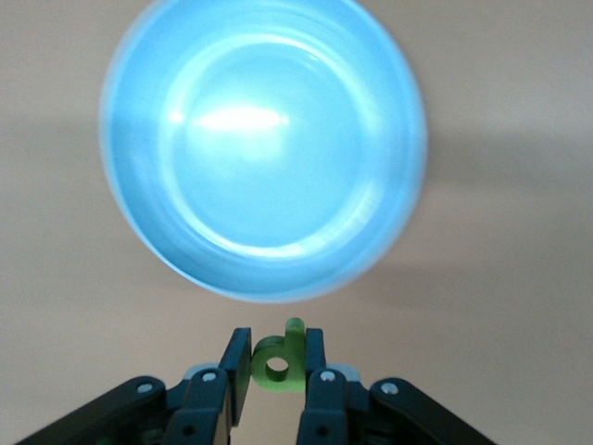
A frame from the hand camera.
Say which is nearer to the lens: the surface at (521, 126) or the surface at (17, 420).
the surface at (521, 126)
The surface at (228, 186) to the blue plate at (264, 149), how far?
3.6 centimeters
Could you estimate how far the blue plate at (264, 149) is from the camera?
24.0 centimeters
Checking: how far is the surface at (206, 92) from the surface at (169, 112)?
2.9 centimeters
